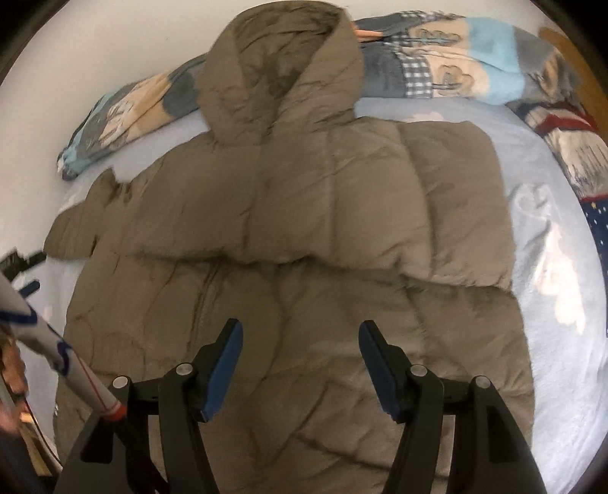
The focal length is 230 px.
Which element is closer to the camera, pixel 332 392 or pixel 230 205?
pixel 332 392

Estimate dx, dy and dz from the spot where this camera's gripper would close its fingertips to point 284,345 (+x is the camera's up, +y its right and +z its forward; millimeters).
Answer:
(-16, -11, 13)

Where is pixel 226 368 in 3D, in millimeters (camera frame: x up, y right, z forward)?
(-42, -30, 84)

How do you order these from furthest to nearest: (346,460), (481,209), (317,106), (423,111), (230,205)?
(423,111)
(317,106)
(230,205)
(481,209)
(346,460)

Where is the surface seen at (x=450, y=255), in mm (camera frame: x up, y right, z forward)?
(5, 101, 133)

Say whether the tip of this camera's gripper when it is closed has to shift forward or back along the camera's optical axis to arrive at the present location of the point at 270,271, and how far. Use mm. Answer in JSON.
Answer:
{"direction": "forward", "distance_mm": 44}

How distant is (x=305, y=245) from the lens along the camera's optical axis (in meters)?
0.16

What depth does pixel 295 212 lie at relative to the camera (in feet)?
0.54

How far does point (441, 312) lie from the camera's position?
0.13 m

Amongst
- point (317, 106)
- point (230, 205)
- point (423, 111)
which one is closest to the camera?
point (230, 205)

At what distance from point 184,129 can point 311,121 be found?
33.3cm

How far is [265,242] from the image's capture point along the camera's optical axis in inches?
6.63

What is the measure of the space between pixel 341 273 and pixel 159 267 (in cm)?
16.5

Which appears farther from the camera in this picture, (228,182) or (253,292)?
(228,182)

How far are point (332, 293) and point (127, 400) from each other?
0.430 ft

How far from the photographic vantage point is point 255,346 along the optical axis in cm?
14.5

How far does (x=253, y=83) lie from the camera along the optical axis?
0.29 m

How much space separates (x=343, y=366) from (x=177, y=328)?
12.7cm

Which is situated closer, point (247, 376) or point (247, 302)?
point (247, 376)

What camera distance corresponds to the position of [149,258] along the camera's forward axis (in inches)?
7.87

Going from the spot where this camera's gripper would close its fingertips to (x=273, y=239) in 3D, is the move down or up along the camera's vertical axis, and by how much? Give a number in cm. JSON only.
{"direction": "up", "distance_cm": 5.3}

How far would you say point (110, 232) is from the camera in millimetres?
233

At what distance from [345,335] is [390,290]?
0.04 metres

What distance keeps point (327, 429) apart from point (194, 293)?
0.457 feet

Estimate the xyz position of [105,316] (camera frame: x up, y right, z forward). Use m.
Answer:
(-0.055, -0.202, 0.175)

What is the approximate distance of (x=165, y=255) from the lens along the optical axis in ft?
0.64

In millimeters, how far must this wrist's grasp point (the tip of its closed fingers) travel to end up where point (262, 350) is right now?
36
